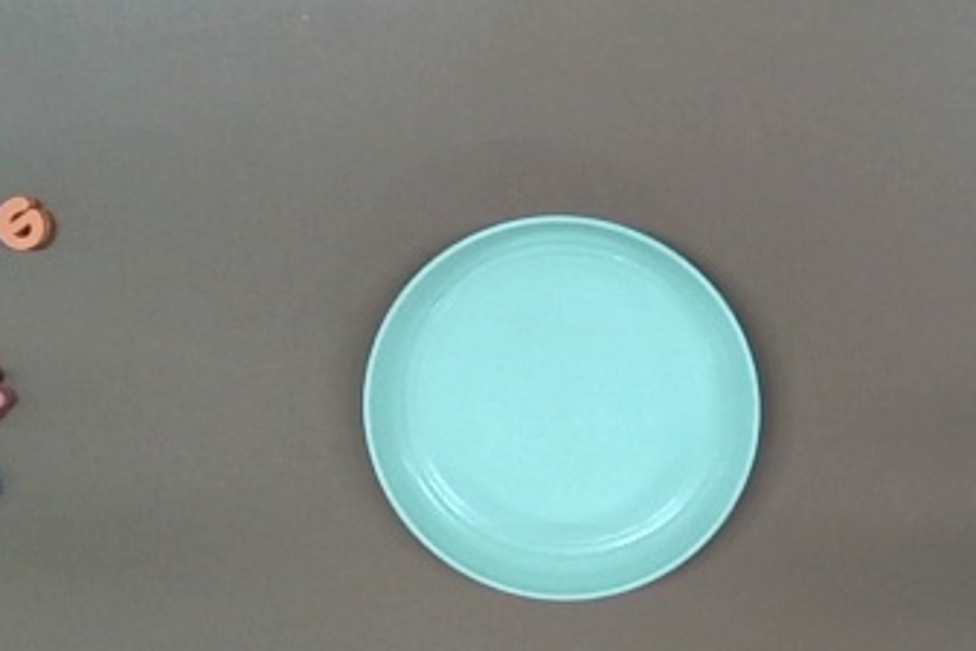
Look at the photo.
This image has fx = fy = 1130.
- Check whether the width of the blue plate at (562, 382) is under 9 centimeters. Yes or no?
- No.
